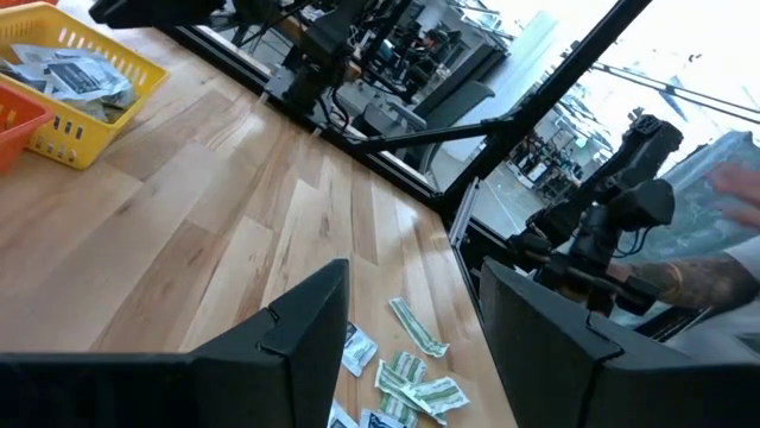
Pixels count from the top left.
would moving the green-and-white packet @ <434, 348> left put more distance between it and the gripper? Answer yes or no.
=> no
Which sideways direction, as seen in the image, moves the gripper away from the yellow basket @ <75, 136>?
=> right
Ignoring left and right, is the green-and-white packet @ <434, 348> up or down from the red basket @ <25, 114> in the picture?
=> down
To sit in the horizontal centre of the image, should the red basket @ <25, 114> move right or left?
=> right
